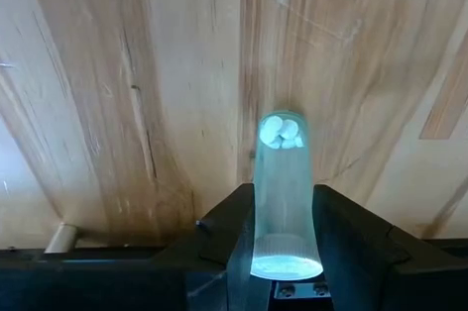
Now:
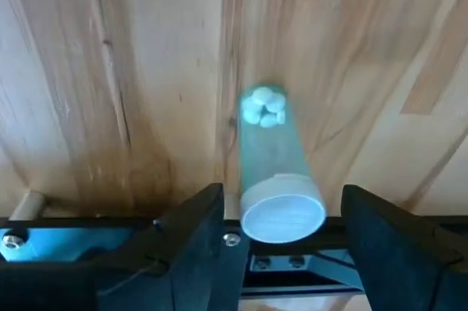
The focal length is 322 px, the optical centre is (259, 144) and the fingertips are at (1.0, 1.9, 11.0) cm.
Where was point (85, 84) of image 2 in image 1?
[115, 125]
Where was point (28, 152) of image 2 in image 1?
[63, 187]
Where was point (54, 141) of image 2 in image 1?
[86, 177]
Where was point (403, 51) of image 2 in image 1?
[417, 81]
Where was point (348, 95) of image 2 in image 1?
[365, 124]
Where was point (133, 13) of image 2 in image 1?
[158, 61]
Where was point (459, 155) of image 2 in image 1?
out of view
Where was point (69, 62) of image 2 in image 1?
[101, 106]
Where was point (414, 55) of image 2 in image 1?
[429, 84]
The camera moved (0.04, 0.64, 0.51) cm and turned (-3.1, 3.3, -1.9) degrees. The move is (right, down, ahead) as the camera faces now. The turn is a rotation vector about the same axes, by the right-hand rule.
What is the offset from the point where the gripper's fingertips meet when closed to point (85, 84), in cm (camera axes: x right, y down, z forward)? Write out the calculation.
Same point in image 1: (115, 125)
Lens distortion: small
Without the rotation = (115, 125) rotated by (3.1, -3.3, 1.9) degrees = (92, 101)
Shift in y = 101 - 84 = 17 px
Pixels from centre = 101 - 144 = -43 px
Depth = (focal length * move down - pixels from centre * move ahead) / shift = (322 * 0.64 - (-43) * 0.51) / 17 = (206.08 - (-21.93)) / 17 = 228.01 / 17 = 13.4 cm
Right of the camera = (x - centre x) * depth / focal length = (85 - 259) * 13.4 / 322 = -7.2 cm
Down from the camera = (y - centre y) * depth / focal length = (84 - 144) * 13.4 / 322 = -2.5 cm
Offset = (right, down, depth) - fingertips = (-7.2, -2.5, 13.4) - (1.0, 1.9, 11.0) = (-8.2, -4.4, 2.4) cm
Would closing now pinch that exact spot? no
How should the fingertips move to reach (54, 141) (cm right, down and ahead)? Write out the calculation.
Same point in image 1: (86, 177)
Lens distortion: small
Without the rotation = (86, 177) rotated by (3.1, -3.3, 1.9) degrees = (61, 154)
Shift in y = 154 - 141 = 13 px
Pixels from centre = 154 - 144 = 10 px
Depth = (focal length * move down - pixels from centre * move ahead) / shift = (322 * 0.64 - 10 * 0.51) / 13 = (206.08 - 5.1) / 13 = 200.98 / 13 = 15.5 cm
Right of the camera = (x - centre x) * depth / focal length = (54 - 259) * 15.5 / 322 = -9.9 cm
Down from the camera = (y - centre y) * depth / focal length = (141 - 144) * 15.5 / 322 = -0.1 cm
Offset = (right, down, depth) - fingertips = (-9.9, -0.1, 15.5) - (1.0, 1.9, 11.0) = (-10.9, -2.0, 4.5) cm
Would closing now pinch that exact spot? no
